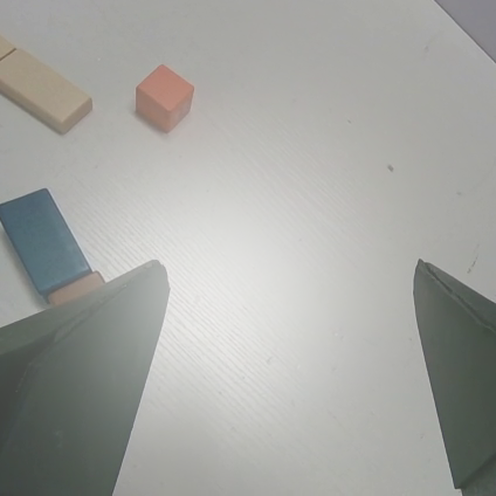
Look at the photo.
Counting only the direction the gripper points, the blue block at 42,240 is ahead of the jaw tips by 3 in.
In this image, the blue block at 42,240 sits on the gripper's left.
